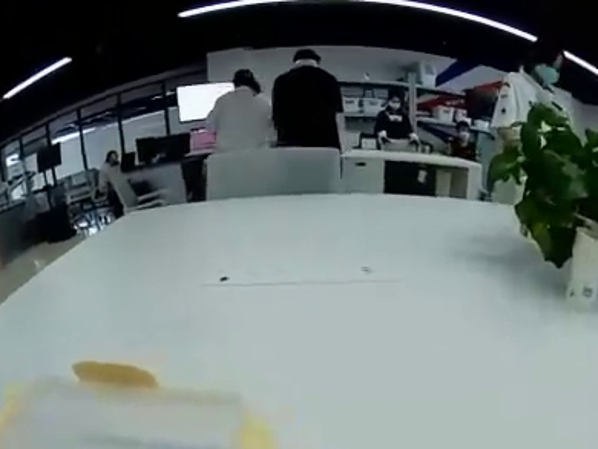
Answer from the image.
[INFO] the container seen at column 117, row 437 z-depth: 186 millimeters
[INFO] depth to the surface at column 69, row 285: 482 millimeters
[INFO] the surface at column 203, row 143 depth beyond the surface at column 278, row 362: 2675 millimeters
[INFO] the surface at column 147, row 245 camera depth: 652 millimeters
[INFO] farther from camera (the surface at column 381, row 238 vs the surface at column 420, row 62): the surface at column 420, row 62
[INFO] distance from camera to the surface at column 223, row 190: 1065 millimeters
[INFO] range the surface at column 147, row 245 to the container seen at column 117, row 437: 516 millimeters
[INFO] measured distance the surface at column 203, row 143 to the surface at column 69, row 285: 2674 millimeters
